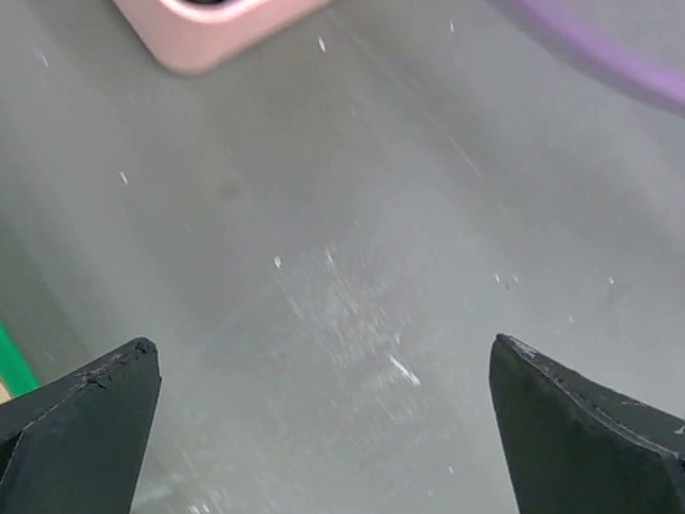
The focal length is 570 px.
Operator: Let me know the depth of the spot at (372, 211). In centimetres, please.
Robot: 39.8 centimetres
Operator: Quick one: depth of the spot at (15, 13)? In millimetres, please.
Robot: 332 millimetres
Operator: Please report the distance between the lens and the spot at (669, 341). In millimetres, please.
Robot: 483 millimetres
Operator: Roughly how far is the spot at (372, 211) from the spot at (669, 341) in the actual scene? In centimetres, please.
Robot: 28.8 centimetres
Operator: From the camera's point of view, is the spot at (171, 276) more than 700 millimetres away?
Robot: No
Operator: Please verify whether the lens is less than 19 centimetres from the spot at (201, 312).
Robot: No
